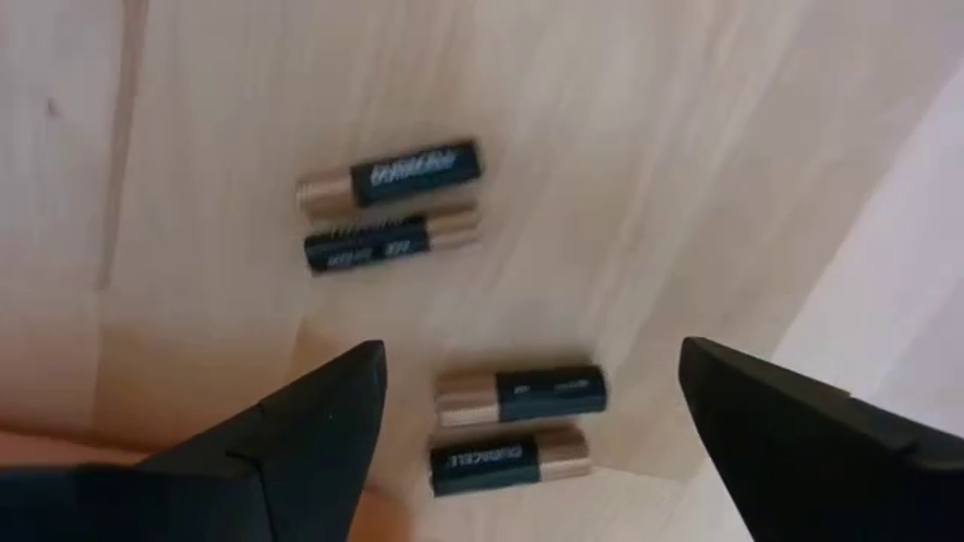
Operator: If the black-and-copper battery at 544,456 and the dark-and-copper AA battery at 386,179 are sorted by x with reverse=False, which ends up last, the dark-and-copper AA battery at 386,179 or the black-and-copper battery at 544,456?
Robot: the black-and-copper battery
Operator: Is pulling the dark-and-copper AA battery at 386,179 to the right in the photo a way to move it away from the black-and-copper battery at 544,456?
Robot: no
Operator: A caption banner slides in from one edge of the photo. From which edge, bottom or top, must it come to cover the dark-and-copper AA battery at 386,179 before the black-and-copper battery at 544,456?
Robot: top
